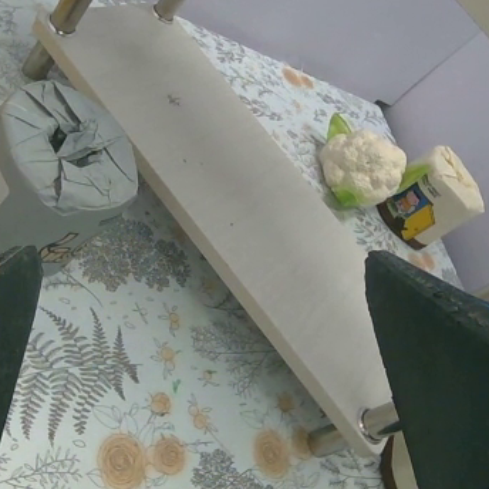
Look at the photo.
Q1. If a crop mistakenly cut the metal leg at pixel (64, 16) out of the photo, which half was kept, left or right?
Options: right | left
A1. right

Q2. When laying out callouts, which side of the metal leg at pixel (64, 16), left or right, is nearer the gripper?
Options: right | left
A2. right

